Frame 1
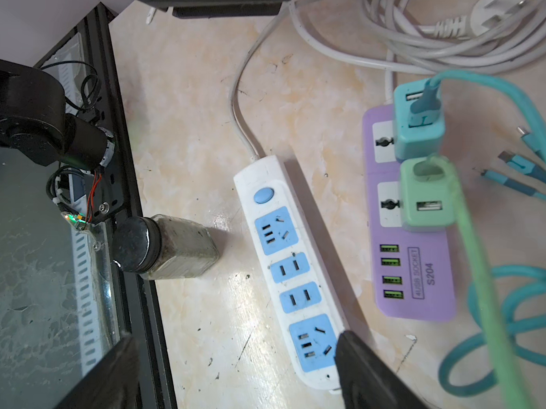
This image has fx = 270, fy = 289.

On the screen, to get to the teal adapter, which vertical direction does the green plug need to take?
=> up
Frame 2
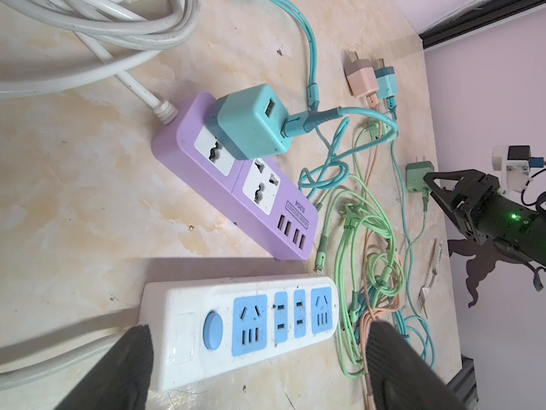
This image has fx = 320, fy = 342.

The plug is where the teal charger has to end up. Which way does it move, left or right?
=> right
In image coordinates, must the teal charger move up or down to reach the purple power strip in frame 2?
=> down
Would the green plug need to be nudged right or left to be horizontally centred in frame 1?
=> left
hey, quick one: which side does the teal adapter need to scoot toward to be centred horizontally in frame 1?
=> left
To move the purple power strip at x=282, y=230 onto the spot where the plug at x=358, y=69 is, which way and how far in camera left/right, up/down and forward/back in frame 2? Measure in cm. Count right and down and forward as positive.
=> 11.9, -17.1, 18.0
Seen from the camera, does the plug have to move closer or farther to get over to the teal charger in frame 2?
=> closer
